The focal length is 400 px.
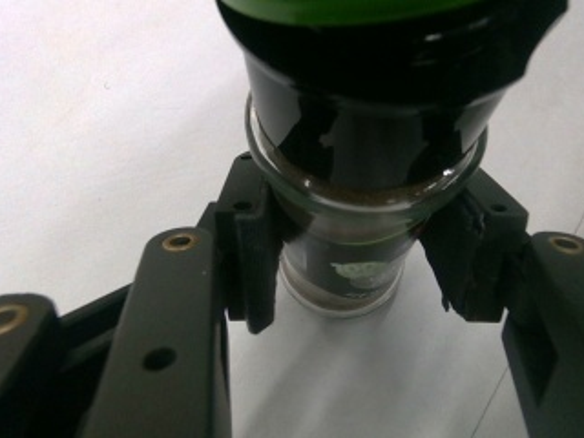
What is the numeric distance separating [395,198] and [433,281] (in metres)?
0.088

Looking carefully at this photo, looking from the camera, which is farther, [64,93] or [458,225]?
[64,93]

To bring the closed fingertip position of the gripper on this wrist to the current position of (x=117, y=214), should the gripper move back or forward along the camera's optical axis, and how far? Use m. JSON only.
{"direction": "forward", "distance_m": 0.046}

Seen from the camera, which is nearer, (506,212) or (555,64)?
(506,212)

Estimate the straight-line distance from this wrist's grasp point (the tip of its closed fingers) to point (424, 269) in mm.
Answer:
48

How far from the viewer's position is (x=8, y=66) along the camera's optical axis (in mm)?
191

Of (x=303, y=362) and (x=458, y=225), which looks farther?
(x=303, y=362)

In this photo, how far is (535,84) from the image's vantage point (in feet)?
0.558

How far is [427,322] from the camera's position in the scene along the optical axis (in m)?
0.127

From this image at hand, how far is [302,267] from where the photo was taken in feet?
0.296

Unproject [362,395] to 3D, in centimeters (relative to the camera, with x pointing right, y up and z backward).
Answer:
(2.2, -5.3, -11.8)

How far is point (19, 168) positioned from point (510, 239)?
0.178 m

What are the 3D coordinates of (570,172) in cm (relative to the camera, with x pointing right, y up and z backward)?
(11.1, 1.9, -14.9)

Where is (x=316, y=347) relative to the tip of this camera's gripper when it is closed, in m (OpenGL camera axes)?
(-0.006, -0.045, -0.019)

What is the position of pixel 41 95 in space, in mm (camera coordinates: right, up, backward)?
(-109, 54, -182)

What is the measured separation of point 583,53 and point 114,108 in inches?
8.57

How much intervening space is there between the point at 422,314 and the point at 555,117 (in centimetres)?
10.9

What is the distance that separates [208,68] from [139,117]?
0.039 metres

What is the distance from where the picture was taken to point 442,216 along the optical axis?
7.5cm

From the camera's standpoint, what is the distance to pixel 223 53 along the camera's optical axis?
0.188m

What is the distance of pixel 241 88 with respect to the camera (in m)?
0.178

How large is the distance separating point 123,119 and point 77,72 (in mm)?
39

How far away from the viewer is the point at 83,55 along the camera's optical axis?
0.630 ft

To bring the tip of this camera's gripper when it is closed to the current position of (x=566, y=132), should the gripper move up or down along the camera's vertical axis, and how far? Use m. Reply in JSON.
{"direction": "up", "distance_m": 0.032}

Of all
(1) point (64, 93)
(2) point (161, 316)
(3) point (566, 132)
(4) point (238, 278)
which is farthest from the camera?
(1) point (64, 93)

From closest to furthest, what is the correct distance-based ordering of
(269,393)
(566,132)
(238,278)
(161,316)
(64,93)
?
(161,316)
(238,278)
(269,393)
(566,132)
(64,93)

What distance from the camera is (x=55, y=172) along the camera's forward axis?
163 mm
